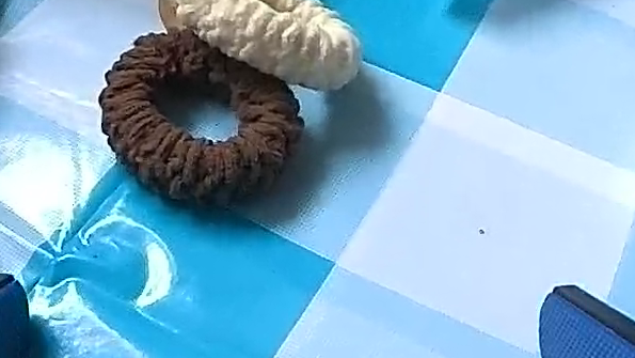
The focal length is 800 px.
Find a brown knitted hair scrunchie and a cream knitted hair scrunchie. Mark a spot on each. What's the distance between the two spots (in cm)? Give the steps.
Brown knitted hair scrunchie: at (180, 164), depth ~ 16.3 cm
Cream knitted hair scrunchie: at (234, 4), depth ~ 16.9 cm
Difference across the image ~ 3.5 cm
Depth difference = 16.9 - 16.3 = 0.6 cm
Straight-line distance = sqrt(difference across the image**2 + depth difference**2) = sqrt(3.5**2 + 0.6**2) = 3.6 cm
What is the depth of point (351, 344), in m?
0.151
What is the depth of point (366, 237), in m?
0.168
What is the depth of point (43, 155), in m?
0.181
